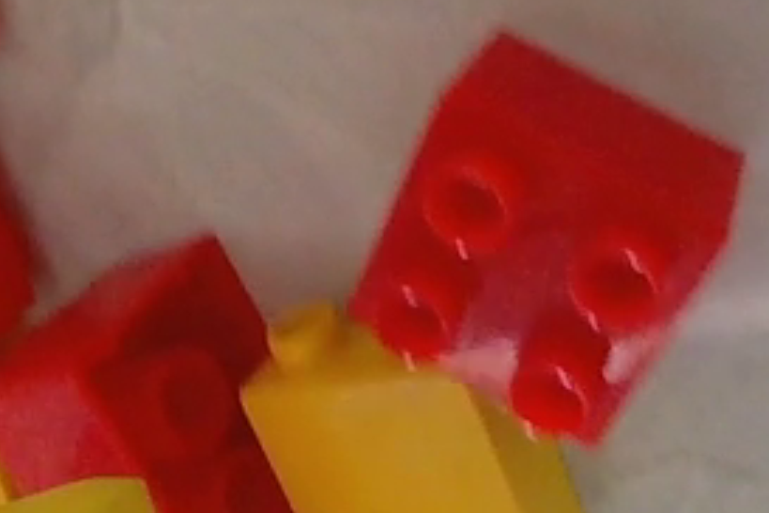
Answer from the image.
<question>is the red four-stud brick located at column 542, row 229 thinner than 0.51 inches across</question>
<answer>no</answer>
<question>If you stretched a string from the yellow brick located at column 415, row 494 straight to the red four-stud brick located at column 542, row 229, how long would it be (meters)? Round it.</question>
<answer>0.05 meters</answer>
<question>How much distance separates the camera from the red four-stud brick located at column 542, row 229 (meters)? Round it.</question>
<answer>0.11 meters</answer>
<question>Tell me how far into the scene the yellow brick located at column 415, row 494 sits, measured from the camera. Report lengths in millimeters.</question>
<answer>134 millimeters</answer>
